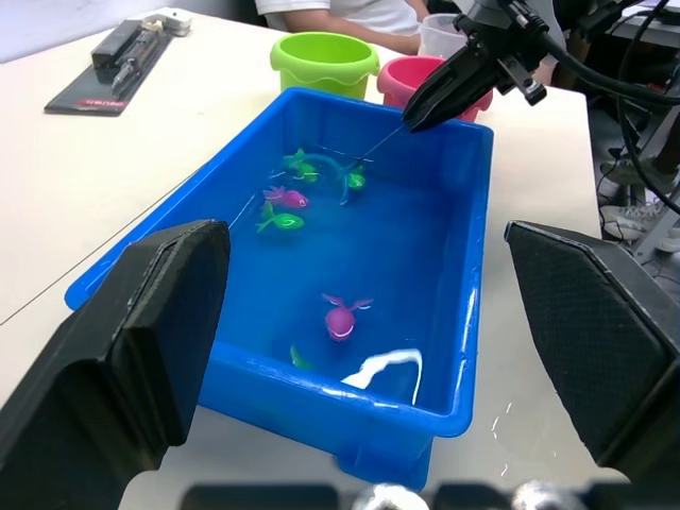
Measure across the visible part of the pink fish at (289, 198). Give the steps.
Physical size ~ 3.7 cm
Endpoints: (263, 192), (307, 202)
Size in pixels = sqrt((307 - 263)**2 + (202 - 192)**2) = 45 px
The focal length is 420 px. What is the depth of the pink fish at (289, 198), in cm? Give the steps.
Depth = focal length * physical size / size in pixels = 420 * 3.7 / 45 = 34.5 cm
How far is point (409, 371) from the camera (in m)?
0.233
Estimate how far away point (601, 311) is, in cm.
6.5
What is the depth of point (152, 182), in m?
0.374
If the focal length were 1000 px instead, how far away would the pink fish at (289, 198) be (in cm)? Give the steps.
Depth = focal length * physical size / size in pixels = 1000 * 3.7 / 45 = 82.2 cm
